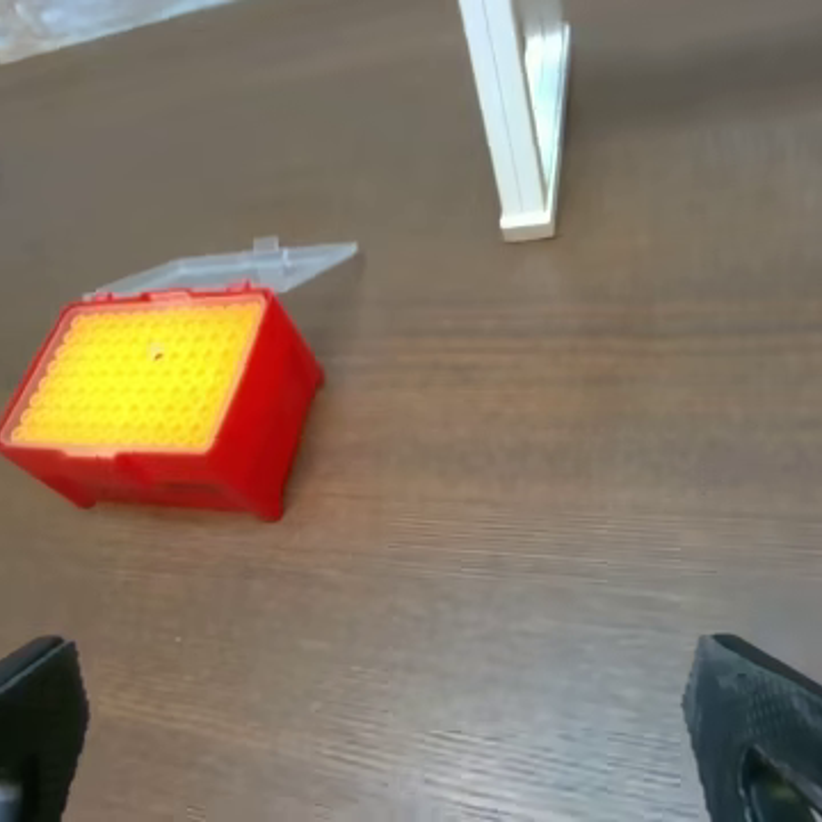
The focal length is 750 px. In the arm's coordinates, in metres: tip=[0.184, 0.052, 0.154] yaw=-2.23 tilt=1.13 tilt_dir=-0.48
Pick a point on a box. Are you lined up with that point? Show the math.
Box: pixel (163, 407)
Where the gripper would land if lowered vertically: (567, 813)
Error right in the picture ≈ -0.143 m
Error up in the picture ≈ 0.146 m
Picture right, in the arm's axes = (cos(yaw), sin(yaw)) = (cos(-2.23), sin(-2.23)) = (-0.612, -0.790)
Picture up, in the arm's axes = (-sin(yaw), cos(yaw)) = (0.790, -0.612)
Move = error right × picture right + error up × picture up = -0.143 × (-0.612, -0.790) + 0.146 × (0.790, -0.612) = (0.203, 0.024) m
Target = tip + move = (0.184, 0.052) + (0.203, 0.024) = (0.387, 0.076) m
Distance to move = √(0.203² + 0.024²) = 0.204 m
Lined up (within 0.02 m)? 0.204 ≥ 0.02, so no
